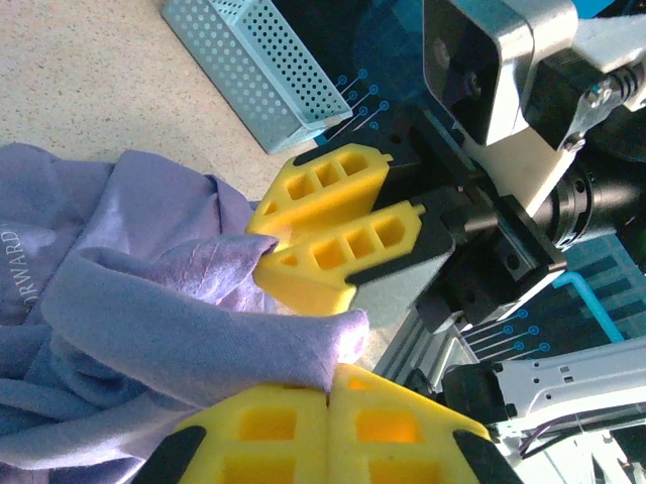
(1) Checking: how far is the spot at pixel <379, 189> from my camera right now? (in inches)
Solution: 6.4
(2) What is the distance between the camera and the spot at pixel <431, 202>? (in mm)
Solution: 144
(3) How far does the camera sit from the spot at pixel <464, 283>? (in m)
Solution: 0.161
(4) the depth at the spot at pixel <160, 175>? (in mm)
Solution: 383
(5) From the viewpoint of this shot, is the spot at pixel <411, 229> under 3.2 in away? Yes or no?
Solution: No.
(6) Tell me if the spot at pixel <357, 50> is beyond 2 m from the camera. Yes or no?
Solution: No.
